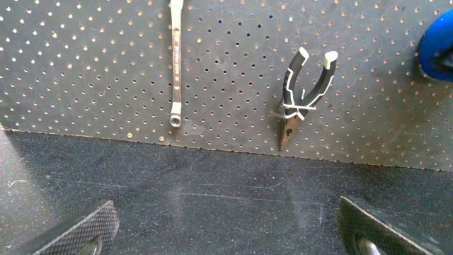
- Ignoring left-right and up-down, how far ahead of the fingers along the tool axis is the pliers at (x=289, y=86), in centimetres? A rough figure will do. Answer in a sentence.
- The fingertips would draw level with the pliers at (x=289, y=86) after a forward move of 23 cm.
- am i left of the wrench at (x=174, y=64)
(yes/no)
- no
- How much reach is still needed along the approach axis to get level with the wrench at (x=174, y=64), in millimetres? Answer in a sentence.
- The forward offset of the wrench at (x=174, y=64) from the gripper's fingertips along the gripper's axis is 238 mm.
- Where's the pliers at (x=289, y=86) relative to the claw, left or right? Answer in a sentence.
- The side of the gripper that the pliers at (x=289, y=86) is on is the right.
